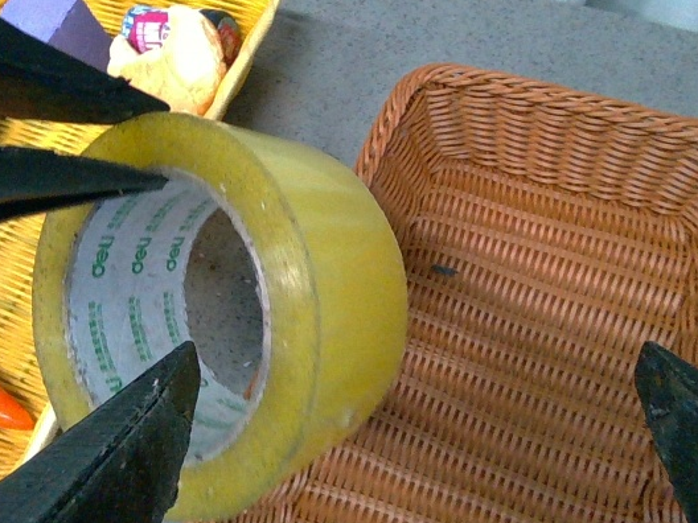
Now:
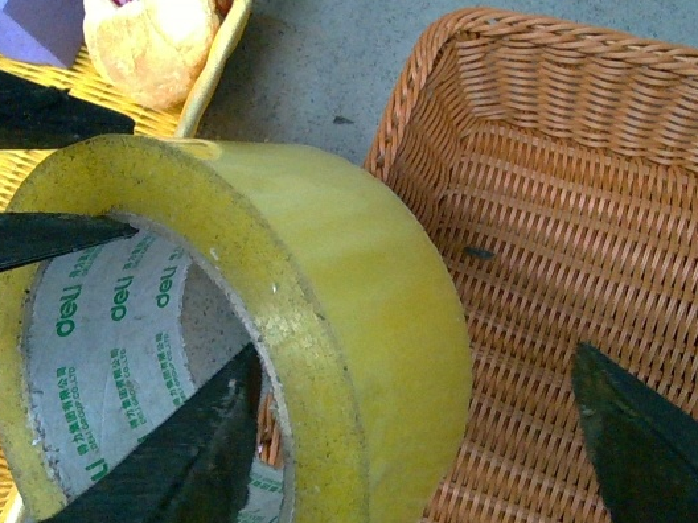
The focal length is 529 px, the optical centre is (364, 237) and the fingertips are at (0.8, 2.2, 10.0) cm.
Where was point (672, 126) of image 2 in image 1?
[608, 165]
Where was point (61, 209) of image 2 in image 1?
[117, 160]
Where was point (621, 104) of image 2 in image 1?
[566, 147]
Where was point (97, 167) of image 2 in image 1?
[141, 136]
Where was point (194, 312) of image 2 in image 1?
[196, 280]
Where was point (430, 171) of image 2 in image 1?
[402, 198]
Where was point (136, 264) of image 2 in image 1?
[155, 228]
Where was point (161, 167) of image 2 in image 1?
[190, 132]
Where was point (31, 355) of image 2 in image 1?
[71, 287]
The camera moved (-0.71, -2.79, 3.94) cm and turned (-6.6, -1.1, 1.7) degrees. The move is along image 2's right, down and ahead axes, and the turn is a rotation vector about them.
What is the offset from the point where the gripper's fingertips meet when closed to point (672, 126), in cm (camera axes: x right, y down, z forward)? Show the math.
In image 1: (608, 165)
Lens distortion: small
Without the rotation = (608, 165) rotated by (6.6, 1.1, -1.7) degrees = (623, 93)
Disparity in x = 623 - 672 = -49 px
Pixels from centre = 623 - 364 = 259 px
Depth = (focal length × move right - pixels from centre × move ahead) / disparity = (529 × (-0.71) - 259 × 3.94) / (-49) = (-375.59 - 1020.46) / (-49) = -1396.05 / (-49) = 28.5 cm
Right of the camera ≈ 16.8 cm
Down from the camera ≈ -6.1 cm
Offset = (right, down, depth) - fingertips = (16.8, -6.1, 28.5) - (0.8, 2.2, 10.0) = (16.0, -8.3, 18.5) cm
Between the fingers? no
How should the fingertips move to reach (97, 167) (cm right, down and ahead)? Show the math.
In image 1: (141, 136)
Lens distortion: small
Without the rotation = (141, 136) rotated by (6.6, 1.1, -1.7) degrees = (143, 79)
Disparity in y = 79 - 167 = -88 px
Pixels from centre = 79 - 237 = -158 px
Depth = (focal length × move down - pixels from centre × move ahead) / disparity = (529 × (-2.79) - (-158) × 3.94) / (-88) = (-1475.91 - (-622.52)) / (-88) = -853.39 / (-88) = 9.7 cm
Right of the camera = (x - centre x) × depth / focal length = (97 - 364) × 9.7 / 529 = -4.9 cm
Down from the camera = (y - centre y) × depth / focal length = (167 - 237) × 9.7 / 529 = -1.3 cm
Offset = (right, down, depth) - fingertips = (-4.9, -1.3, 9.7) - (0.8, 2.2, 10.0) = (-5.7, -3.5, -0.3) cm
Between the fingers? no
